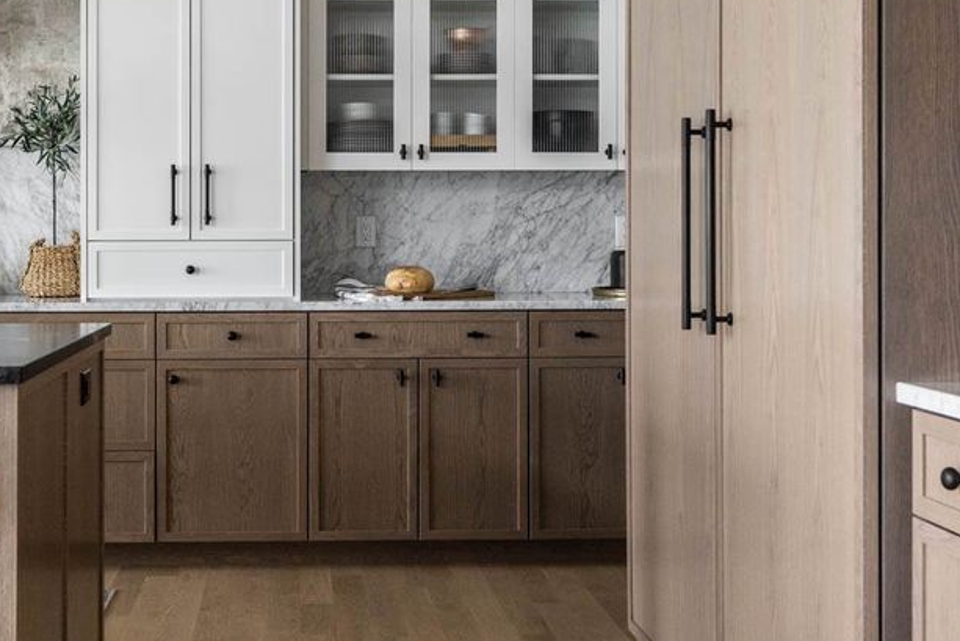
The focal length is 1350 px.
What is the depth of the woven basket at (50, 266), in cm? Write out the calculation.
Endpoints: (74, 233), (74, 299)
Real span ≈ 23.7 cm
Apparent span = 299 - 233 = 66 px
Distance = focal length × real span / apparent span = 1350 × 23.7 / 66 = 484.8 cm
